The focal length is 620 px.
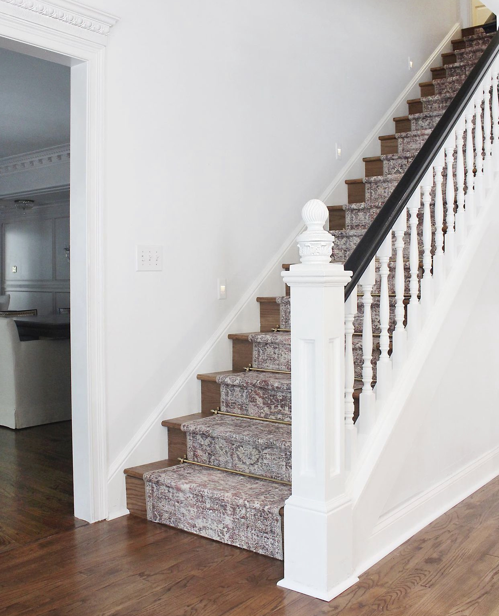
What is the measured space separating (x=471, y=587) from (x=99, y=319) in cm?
177

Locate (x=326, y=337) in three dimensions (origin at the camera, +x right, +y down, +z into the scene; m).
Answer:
(0.26, 0.10, 2.10)

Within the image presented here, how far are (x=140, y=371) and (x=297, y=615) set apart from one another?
1342 mm

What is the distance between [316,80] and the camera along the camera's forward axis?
4055mm

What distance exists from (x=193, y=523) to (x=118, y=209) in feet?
4.57

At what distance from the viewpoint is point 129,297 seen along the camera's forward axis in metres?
2.85

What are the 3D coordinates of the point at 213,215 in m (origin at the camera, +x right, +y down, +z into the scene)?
(-0.19, -0.48, 3.28)

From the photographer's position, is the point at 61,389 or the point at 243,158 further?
the point at 61,389

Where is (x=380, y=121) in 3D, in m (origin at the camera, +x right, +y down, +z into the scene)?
(1.01, -1.44, 4.80)

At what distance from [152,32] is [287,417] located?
1.92 metres

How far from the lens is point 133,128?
2.86m

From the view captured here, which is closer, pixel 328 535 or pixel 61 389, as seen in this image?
pixel 328 535

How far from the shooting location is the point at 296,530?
2154 millimetres

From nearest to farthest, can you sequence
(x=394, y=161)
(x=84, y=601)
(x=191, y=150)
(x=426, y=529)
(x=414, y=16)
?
(x=84, y=601) < (x=426, y=529) < (x=191, y=150) < (x=394, y=161) < (x=414, y=16)

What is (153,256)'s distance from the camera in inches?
116

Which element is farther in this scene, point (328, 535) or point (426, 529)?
point (426, 529)

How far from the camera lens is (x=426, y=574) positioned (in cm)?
220

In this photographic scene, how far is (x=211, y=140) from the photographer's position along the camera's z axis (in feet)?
10.7

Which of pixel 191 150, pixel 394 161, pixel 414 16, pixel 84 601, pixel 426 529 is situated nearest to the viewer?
pixel 84 601

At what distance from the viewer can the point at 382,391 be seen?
8.19ft

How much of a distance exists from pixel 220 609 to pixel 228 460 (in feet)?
2.86

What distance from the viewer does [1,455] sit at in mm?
3820

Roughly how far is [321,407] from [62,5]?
1.88 m
